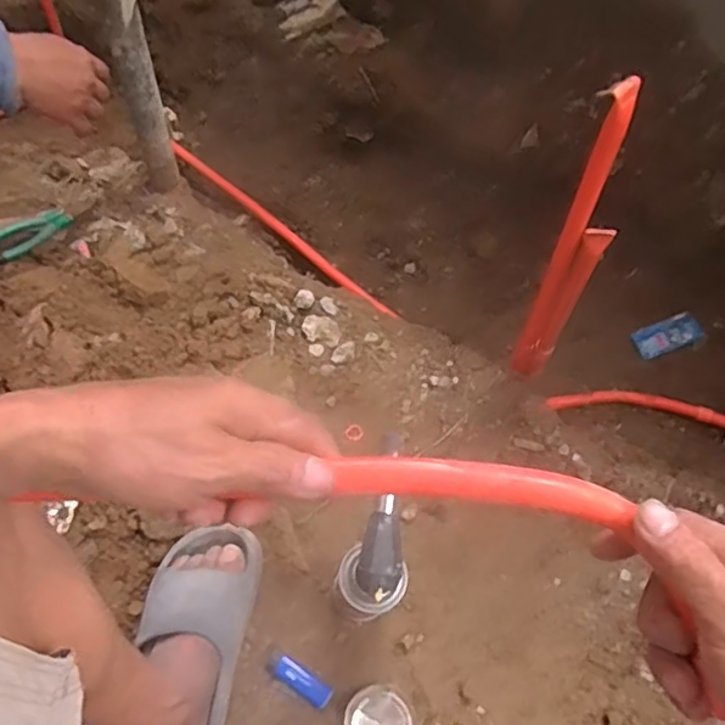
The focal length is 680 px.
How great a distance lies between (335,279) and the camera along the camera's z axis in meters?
1.30

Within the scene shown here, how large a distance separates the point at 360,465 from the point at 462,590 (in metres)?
0.53

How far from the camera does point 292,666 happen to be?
0.76 meters

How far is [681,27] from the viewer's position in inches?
48.54

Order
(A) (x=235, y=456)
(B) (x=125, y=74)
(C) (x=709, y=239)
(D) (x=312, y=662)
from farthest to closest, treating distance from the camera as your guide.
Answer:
(C) (x=709, y=239) > (B) (x=125, y=74) > (D) (x=312, y=662) > (A) (x=235, y=456)

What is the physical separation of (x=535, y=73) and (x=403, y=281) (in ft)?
1.53

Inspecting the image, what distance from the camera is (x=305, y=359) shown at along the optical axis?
942mm

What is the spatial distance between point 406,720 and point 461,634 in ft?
0.37

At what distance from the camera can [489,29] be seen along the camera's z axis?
1.28m

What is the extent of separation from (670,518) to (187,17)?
1.54 meters

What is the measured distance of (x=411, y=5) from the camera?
4.662 feet

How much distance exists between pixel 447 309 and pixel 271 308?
0.45m

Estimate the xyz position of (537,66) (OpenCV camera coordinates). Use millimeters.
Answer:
(332, -563, 1290)

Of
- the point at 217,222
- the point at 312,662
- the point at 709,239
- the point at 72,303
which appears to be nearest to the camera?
the point at 312,662

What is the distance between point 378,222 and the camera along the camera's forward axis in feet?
4.49

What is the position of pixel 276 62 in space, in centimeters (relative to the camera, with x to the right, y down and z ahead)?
(-18.5, -64.6, 146.2)

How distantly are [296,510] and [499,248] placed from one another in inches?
27.27

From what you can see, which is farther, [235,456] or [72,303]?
[72,303]

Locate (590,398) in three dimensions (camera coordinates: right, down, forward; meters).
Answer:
(0.388, 0.061, 1.156)

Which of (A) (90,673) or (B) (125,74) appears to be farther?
(B) (125,74)

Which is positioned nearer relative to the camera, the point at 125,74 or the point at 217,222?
the point at 125,74

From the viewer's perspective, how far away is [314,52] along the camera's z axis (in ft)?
4.56

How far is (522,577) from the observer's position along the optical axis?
0.83 meters
